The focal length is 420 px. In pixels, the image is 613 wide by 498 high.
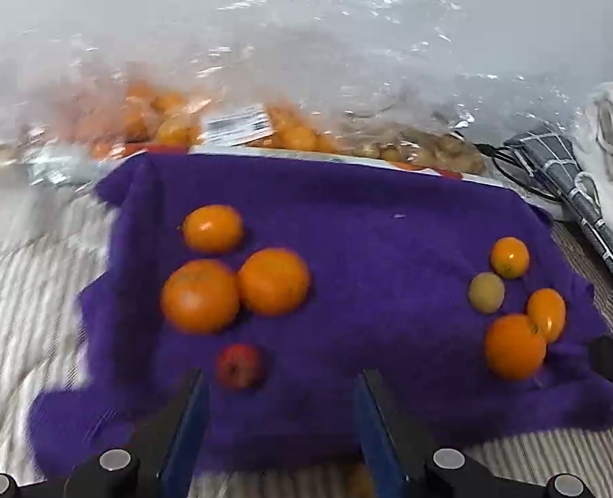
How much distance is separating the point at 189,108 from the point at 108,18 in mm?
138

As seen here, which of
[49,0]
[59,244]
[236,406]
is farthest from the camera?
[49,0]

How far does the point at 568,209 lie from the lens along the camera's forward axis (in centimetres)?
38.7

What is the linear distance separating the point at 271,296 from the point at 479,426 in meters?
0.132

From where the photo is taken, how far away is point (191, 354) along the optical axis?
20.8cm

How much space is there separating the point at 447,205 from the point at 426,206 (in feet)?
0.067

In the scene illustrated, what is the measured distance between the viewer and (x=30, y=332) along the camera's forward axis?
0.198m

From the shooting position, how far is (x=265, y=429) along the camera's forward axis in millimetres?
156

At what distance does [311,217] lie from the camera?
0.311 m

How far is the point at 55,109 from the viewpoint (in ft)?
0.909

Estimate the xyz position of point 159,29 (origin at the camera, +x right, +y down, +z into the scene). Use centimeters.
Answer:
(-13.7, -21.4, 34.3)

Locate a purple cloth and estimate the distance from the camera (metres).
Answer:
(356, 224), 0.318 metres

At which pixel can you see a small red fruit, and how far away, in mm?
(239,364), 191 mm

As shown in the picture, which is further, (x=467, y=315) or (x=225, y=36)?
(x=225, y=36)

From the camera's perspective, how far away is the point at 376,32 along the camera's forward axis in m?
0.360

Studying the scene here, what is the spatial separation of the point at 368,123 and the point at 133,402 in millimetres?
315

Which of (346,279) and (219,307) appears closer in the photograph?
(219,307)

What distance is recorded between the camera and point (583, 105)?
428mm

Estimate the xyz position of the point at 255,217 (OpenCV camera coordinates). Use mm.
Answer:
(-36, -23, 298)
